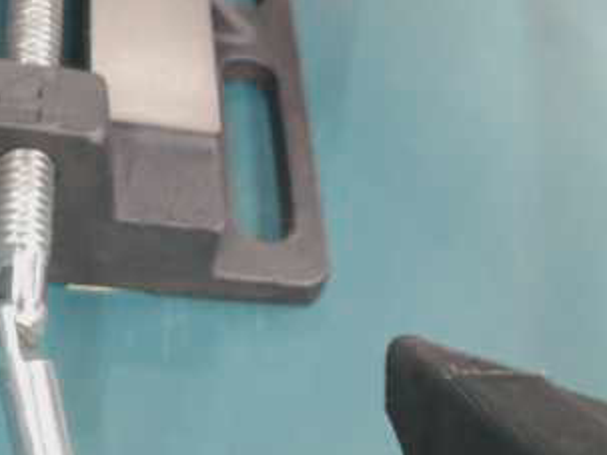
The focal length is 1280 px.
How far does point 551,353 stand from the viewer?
352mm

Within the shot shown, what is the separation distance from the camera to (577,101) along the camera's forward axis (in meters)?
0.427

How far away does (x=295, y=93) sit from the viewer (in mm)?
379

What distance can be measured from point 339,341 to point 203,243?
0.155 ft

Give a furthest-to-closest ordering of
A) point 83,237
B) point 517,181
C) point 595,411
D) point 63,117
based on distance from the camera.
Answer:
point 517,181 → point 83,237 → point 63,117 → point 595,411

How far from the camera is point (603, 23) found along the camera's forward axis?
46.0cm

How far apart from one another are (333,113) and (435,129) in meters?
0.033

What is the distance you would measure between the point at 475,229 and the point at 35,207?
149 millimetres

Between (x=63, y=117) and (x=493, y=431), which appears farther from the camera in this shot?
(x=63, y=117)

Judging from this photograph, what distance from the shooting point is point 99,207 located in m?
0.297

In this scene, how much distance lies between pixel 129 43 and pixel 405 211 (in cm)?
9.3

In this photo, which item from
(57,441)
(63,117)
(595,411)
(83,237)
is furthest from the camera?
(83,237)

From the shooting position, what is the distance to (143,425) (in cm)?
29.7

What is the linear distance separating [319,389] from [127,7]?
0.386ft

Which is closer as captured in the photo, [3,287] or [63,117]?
[3,287]

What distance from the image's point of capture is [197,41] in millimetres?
350

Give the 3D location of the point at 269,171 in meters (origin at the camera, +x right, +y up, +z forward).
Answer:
(-0.010, 0.016, 0.365)

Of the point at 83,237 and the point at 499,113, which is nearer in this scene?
the point at 83,237

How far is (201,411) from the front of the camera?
30.5 cm

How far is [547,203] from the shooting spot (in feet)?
1.282

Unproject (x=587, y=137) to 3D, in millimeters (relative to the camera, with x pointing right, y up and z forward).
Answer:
(90, 28, 417)

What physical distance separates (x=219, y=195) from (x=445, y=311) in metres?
0.075

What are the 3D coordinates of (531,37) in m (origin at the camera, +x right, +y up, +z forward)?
(0.076, 0.064, 0.443)
